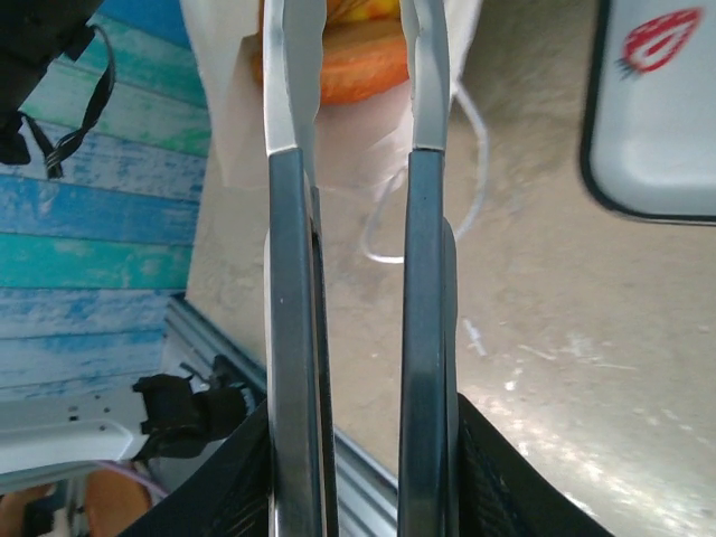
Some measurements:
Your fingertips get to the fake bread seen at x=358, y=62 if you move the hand 0.5 centimeters to the left, 5.8 centimeters up and 26.9 centimeters forward.
